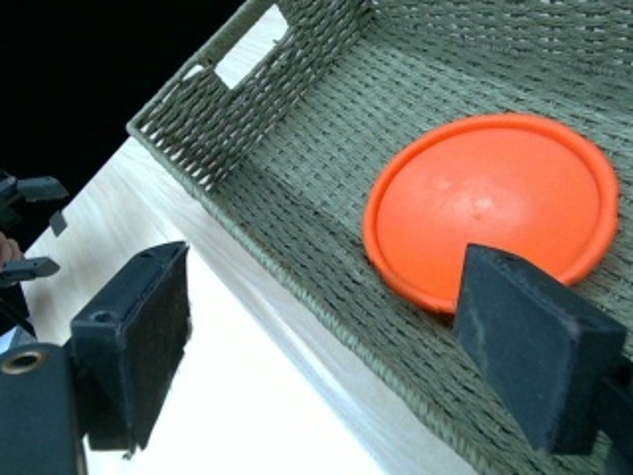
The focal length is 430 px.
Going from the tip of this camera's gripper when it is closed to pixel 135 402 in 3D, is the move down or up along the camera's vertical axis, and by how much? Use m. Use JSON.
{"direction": "down", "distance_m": 0.021}

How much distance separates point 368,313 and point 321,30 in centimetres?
27.4

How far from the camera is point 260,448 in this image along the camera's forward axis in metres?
0.295

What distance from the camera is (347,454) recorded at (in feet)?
0.885

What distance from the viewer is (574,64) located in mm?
321

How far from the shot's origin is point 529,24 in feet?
1.055

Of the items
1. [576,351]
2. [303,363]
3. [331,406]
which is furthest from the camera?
[303,363]

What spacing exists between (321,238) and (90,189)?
1.266 ft

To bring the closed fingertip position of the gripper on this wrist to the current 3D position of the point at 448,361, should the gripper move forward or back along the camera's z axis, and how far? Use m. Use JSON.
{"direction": "forward", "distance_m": 0.156}

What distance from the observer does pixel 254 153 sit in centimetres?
43.4

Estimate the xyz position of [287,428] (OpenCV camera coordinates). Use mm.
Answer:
(-20, 131, 293)

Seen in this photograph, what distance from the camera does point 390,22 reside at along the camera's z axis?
42.8 cm

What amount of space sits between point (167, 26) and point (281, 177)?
0.541m

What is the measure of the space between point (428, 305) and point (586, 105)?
0.180 metres

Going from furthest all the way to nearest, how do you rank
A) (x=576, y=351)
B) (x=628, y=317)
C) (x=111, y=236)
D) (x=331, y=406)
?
(x=111, y=236) → (x=331, y=406) → (x=628, y=317) → (x=576, y=351)

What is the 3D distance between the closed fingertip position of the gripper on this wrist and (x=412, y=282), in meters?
0.182

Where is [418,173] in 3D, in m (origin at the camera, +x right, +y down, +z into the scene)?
(0.073, -0.047, 0.320)

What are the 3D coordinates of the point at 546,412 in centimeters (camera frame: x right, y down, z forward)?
(3.8, 2.9, 7.4)

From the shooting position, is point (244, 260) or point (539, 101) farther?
point (244, 260)

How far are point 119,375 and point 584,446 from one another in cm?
7.7

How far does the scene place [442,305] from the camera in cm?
25.9

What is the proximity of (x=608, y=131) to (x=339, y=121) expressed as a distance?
20.4 cm

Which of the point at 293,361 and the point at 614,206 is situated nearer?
the point at 614,206

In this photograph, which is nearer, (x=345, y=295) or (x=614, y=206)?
(x=614, y=206)

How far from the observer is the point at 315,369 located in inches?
11.99

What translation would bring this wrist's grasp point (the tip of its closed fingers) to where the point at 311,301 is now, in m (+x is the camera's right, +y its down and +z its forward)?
(-0.002, 0.022, 0.078)

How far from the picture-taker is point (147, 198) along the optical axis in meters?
0.493
